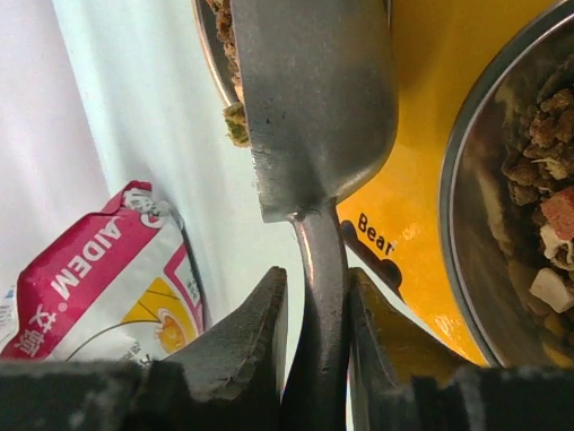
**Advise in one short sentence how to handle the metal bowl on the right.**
Keep it level and move it slowly so the food inside doesn't spill.

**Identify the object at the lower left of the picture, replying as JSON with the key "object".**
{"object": "food packet"}

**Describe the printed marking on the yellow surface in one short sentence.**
The yellow surface has the word "Bear" printed on it in dark letters.

**is the point at column 409, row 75 closer than 300 millimeters to the camera
Answer in JSON.**
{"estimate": true}

**Less than 61 millimeters between the lens and the grey metal scoop at column 310, row 71? Answer in JSON.**
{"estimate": false}

**What distance is the point at column 44, row 105 from the camera at (mm)? Answer in JSON.**
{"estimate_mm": 793}

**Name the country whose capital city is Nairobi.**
Kenya

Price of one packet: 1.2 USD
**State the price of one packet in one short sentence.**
One packet costs 1.2 USD.

**What's the depth of the point at column 299, row 417 in this frame (mm)? Answer in JSON.**
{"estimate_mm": 109}

